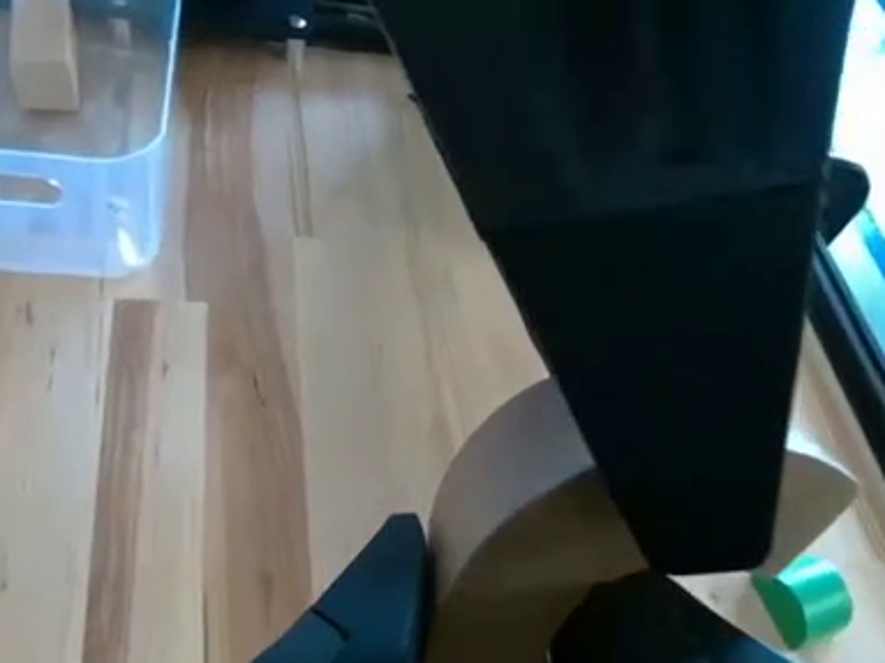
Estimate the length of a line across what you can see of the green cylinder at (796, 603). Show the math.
Actual size ≈ 3.8 cm
Endpoints: (769, 616), (845, 582)
Apparent size = √((845 - 769)² + (616 - 582)²) = 83 px
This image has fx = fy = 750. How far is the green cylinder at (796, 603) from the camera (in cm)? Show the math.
Depth = focal length × actual size / apparent size = 750 × 3.8 / 83 = 34.3 cm
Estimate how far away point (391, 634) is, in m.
0.070
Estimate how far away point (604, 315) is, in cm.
6.6
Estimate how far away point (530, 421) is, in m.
0.093
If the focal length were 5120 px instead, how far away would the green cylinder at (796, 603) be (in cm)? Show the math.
Depth = focal length × actual size / apparent size = 5120 × 3.8 / 83 = 234.4 cm
